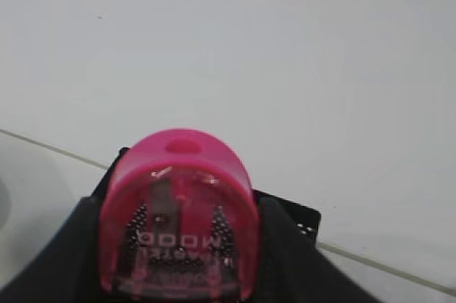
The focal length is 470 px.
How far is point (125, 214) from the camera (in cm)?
10.2
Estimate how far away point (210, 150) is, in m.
0.106
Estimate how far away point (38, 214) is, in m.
0.273
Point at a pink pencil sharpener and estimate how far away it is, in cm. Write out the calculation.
Position in the image: (179, 210)
Edge pixels: (179, 129), (179, 302)
Apparent size = 302 − 129 = 173 px
True size ≈ 3.8 cm
Depth = focal length × true size ÷ apparent size = 470 × 3.8 ÷ 173 = 10.3 cm
